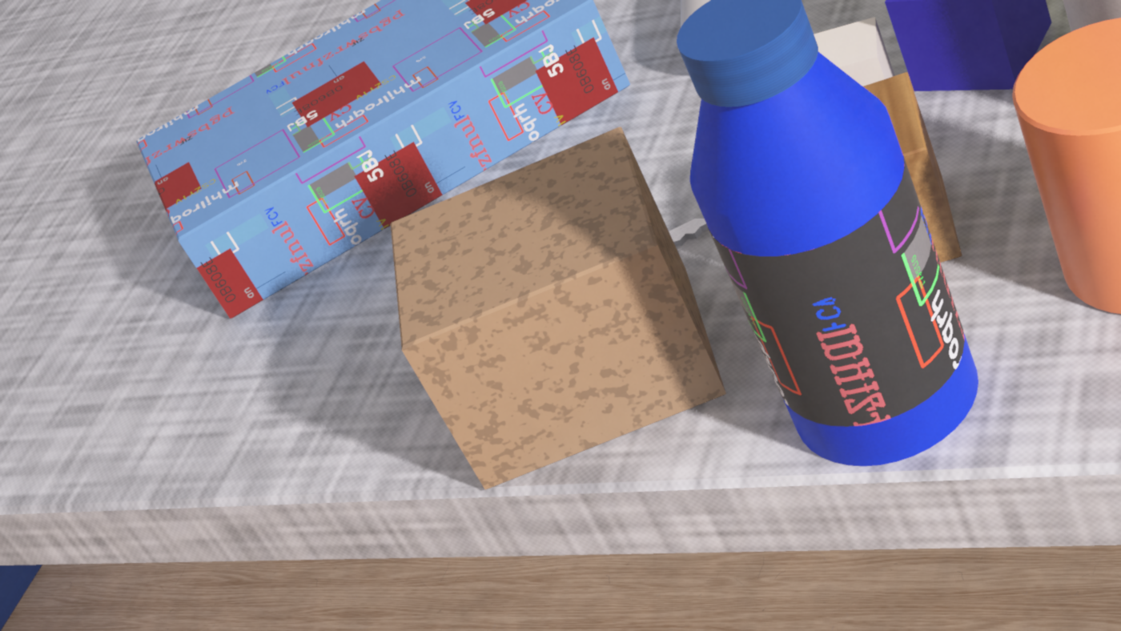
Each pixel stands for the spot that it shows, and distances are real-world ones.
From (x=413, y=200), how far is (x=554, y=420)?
0.539 feet

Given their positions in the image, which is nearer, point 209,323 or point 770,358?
point 770,358

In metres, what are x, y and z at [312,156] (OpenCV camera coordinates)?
(-0.086, -0.055, 0.629)

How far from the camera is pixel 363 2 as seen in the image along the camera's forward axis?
2.627 ft

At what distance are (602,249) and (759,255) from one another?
2.60 inches

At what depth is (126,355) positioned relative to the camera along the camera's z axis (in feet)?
2.146

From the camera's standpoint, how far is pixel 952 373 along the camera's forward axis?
460 millimetres

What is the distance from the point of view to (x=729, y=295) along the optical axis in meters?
0.544

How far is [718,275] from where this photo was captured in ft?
1.816

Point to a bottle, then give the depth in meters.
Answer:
(823, 237), 0.422 meters

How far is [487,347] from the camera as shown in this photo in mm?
491

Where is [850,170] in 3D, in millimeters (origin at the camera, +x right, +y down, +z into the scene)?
(67, -33, 417)

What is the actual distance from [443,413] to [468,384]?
1.2cm

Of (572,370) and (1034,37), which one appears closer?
(572,370)

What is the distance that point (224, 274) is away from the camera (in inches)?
24.98

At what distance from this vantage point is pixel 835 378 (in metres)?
0.450

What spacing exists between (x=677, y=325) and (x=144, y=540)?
0.685ft
